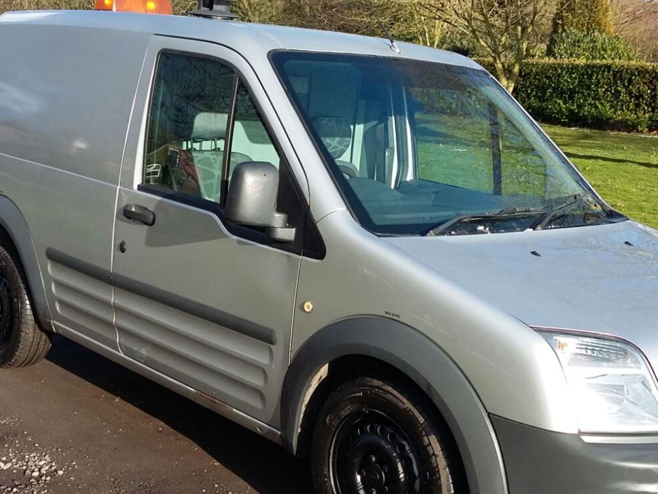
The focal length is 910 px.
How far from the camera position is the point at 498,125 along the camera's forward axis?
446 centimetres

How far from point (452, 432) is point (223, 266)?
50.1 inches

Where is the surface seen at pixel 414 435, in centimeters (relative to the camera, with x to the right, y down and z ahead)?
(30, 65, 314)

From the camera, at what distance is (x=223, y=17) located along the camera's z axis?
468cm

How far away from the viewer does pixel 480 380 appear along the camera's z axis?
294cm

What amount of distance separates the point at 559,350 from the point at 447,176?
1.47m

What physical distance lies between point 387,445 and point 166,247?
1.42 metres

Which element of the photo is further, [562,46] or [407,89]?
[562,46]

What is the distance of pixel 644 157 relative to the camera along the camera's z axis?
64.7ft

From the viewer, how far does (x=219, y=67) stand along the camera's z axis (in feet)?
13.1

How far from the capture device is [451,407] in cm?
299

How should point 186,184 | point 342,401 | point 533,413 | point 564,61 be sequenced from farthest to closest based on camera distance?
point 564,61, point 186,184, point 342,401, point 533,413

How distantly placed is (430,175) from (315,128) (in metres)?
0.72

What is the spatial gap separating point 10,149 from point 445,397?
3254 millimetres

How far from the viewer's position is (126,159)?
4332 millimetres

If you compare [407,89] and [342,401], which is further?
[407,89]

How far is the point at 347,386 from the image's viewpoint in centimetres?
338

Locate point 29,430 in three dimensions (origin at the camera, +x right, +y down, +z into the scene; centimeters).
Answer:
(-151, 92, 462)

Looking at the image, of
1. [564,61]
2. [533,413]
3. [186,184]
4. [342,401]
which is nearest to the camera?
[533,413]

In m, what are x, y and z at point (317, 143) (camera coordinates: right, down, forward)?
(-0.05, -0.41, 3.64)

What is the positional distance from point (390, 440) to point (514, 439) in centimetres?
57

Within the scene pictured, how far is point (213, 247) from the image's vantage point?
12.6 ft

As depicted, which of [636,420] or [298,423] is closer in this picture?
[636,420]
